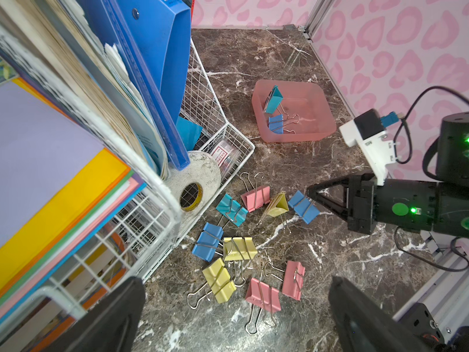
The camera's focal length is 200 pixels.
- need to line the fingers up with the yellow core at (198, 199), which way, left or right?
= left
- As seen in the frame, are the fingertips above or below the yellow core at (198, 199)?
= below
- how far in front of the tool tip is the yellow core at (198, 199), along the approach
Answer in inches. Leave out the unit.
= 7.5
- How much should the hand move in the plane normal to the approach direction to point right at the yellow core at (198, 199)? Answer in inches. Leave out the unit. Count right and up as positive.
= (-2.3, -3.1)
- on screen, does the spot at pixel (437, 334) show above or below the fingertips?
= below
